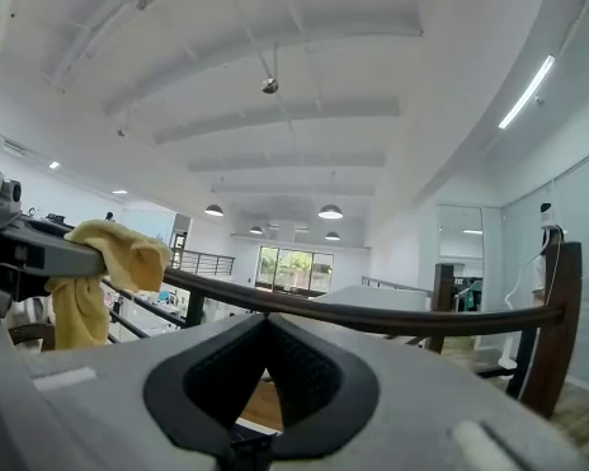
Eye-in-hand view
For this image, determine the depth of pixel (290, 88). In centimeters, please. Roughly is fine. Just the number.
247
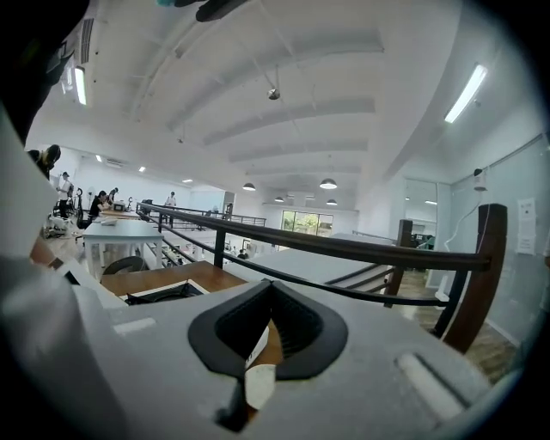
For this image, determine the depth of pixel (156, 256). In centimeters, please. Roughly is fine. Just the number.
105
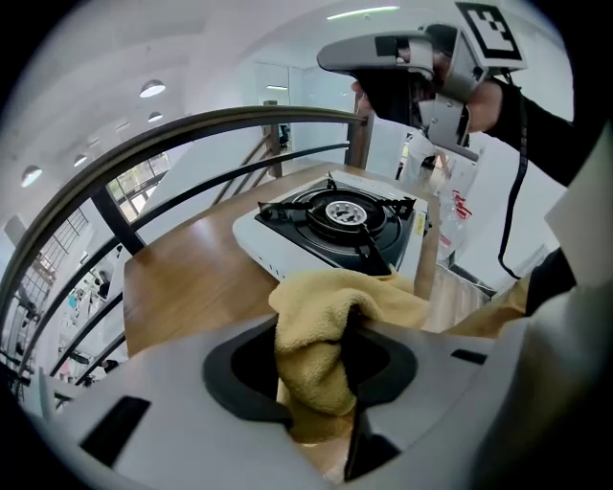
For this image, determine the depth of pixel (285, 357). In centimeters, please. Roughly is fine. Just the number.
7
